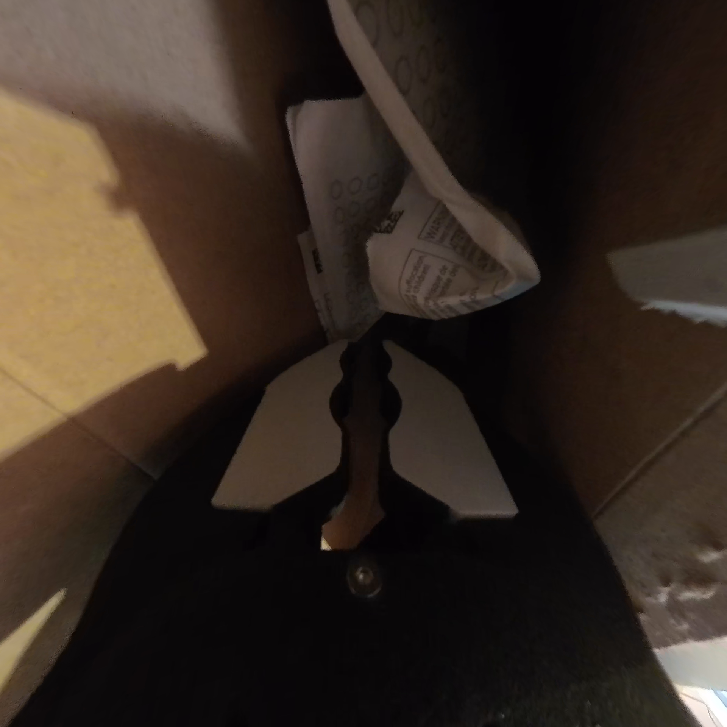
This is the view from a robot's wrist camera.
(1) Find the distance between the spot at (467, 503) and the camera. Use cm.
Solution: roughly 6.5 cm
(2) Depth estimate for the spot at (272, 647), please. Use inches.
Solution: roughly 1.7 in
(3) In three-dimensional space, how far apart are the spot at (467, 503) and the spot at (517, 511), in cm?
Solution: roughly 1.0 cm
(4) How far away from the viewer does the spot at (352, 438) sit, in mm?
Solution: roughly 160 mm
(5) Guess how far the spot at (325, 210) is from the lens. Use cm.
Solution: roughly 10.1 cm
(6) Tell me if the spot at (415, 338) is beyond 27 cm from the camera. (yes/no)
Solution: no
